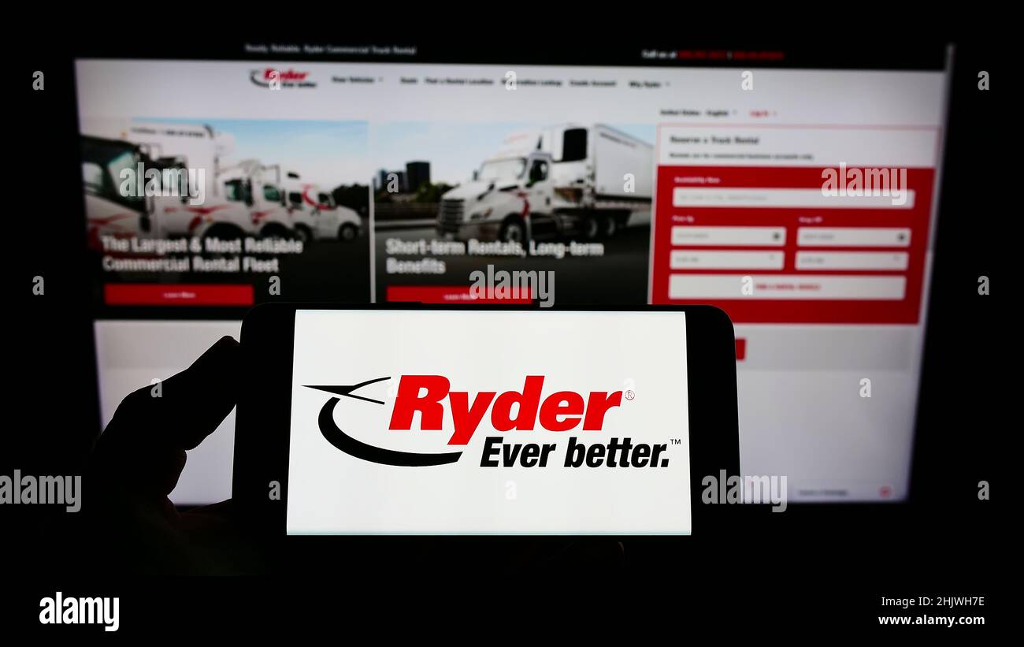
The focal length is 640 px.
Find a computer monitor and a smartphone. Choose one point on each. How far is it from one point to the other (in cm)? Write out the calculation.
Computer monitor: at (536, 195), depth ≈ 35.2 cm
Smartphone: at (484, 418), depth ≈ 20.0 cm
Difference across the image ≈ 10.2 cm
Depth difference = 35.2 - 20.0 = 15.2 cm
Straight-line distance = sqrt(difference across the image^2 + depth difference^2) = sqrt(10.2^2 + 15.2^2) = 18.3 cm
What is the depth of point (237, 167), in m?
0.340
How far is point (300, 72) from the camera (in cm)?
33.7
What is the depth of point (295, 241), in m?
0.347
